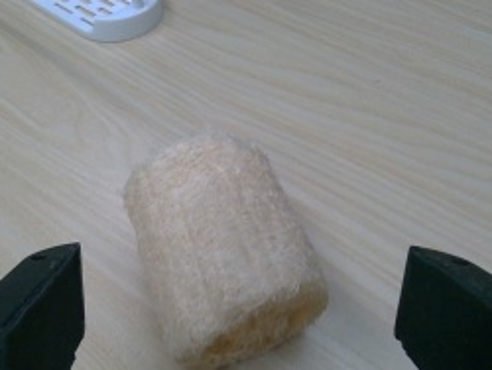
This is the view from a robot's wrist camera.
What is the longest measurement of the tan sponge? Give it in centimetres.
8.3 cm
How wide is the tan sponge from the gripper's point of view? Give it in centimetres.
5.5 cm
